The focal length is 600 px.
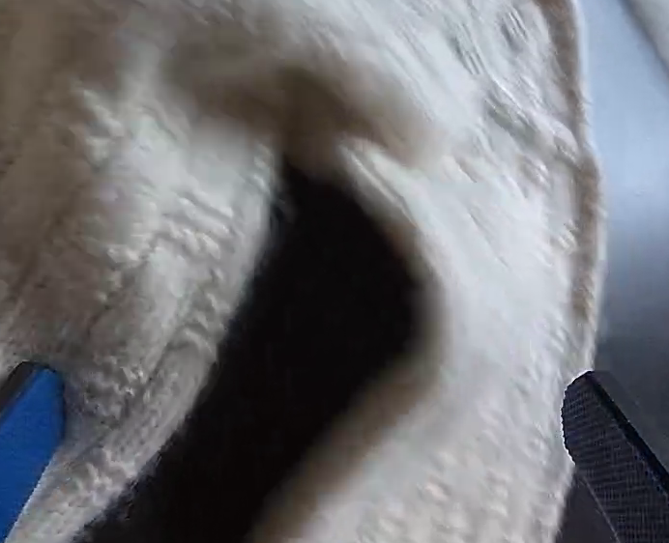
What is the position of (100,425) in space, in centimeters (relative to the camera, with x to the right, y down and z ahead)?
(-4.6, 3.2, 11.2)

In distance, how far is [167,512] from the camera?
0.384 ft

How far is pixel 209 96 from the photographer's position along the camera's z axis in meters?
0.119

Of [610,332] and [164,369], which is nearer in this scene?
[164,369]

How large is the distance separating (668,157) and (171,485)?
336 mm

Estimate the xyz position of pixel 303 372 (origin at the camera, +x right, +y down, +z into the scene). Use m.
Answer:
(-0.007, 0.024, 0.140)

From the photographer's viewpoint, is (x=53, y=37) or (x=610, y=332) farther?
(x=610, y=332)

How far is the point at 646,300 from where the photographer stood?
10.82 inches

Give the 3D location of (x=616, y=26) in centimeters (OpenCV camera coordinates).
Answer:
(17.5, -14.5, 31.7)

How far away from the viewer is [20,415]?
0.312ft

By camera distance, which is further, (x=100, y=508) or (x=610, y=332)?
(x=610, y=332)

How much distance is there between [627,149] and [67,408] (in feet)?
0.943

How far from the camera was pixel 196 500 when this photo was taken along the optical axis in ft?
0.398

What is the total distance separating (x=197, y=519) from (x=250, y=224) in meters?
0.065

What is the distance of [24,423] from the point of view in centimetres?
9.6

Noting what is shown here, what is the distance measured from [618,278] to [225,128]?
0.208m

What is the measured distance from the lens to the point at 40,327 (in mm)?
110

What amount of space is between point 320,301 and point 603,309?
6.17 inches

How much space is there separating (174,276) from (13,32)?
0.062m

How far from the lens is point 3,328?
0.351 feet

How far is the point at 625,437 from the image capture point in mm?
93
